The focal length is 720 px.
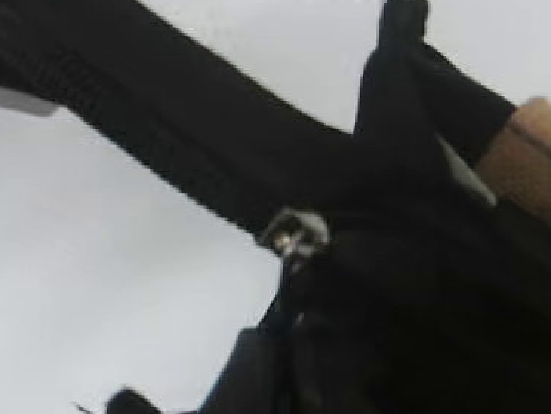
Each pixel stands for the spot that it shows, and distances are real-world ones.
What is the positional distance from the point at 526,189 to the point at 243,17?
24.8cm

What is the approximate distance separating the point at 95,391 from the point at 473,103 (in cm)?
23.4

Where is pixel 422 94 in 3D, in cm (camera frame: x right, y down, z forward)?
(3.0, -2.3, 14.9)

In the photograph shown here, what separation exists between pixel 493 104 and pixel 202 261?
207mm

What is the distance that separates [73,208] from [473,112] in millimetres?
242

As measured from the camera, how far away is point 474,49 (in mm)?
346

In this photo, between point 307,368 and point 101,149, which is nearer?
point 307,368

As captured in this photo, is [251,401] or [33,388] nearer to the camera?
[251,401]

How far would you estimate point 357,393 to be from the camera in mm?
95

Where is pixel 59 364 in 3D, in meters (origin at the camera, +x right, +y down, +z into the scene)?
(-0.096, 0.070, 0.326)

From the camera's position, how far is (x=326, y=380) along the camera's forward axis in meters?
0.098

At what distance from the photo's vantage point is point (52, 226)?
1.134 ft

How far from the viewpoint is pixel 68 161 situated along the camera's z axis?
354 mm

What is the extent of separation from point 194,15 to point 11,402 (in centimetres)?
20.5

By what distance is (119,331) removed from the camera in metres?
0.327

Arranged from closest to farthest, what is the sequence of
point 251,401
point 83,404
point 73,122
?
1. point 251,401
2. point 83,404
3. point 73,122

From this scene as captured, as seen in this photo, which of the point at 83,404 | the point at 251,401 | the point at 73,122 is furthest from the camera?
the point at 73,122

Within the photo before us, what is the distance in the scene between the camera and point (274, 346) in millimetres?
109

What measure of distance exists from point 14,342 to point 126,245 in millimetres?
66

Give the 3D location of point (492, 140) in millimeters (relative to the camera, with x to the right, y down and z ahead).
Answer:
(45, -14, 149)

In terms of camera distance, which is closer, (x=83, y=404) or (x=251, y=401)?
(x=251, y=401)

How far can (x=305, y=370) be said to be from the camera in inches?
3.95

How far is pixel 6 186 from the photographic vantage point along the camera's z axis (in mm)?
355
